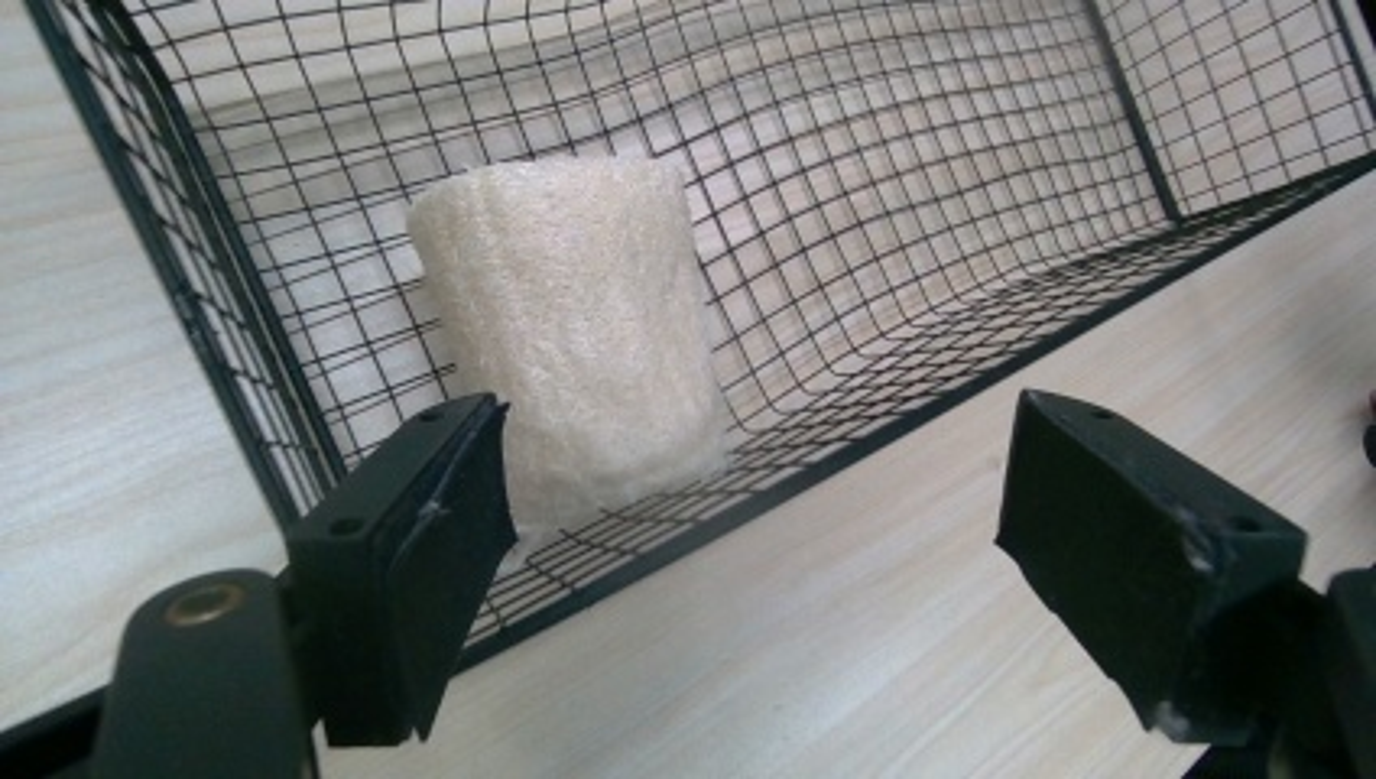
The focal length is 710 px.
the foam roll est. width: 5.6 cm
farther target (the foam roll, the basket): The basket
